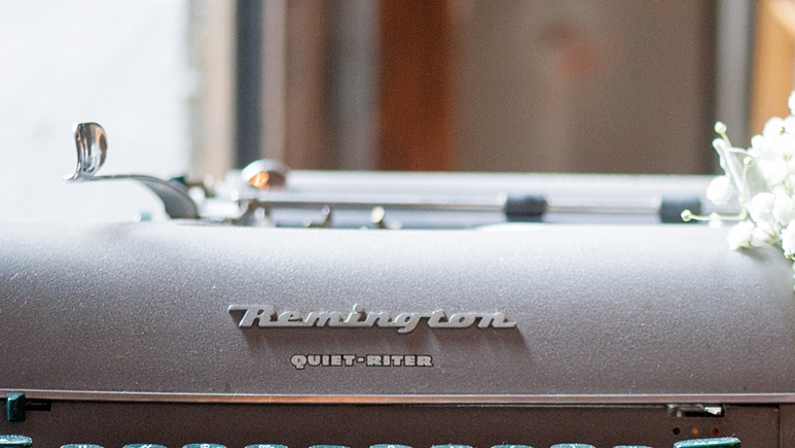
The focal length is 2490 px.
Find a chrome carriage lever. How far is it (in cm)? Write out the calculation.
Position in the image: (154, 184)
Endpoints: (72, 139), (197, 214)
Span in the image = sqrt((197 - 72)^2 + (214 - 139)^2) = 146 px
Real span: about 4.9 cm
Distance from the camera = focal length * real span / span in the image = 2490 * 4.9 / 146 = 83.6 cm
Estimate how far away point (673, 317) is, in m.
0.798
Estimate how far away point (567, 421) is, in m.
0.796
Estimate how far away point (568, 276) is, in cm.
80.4
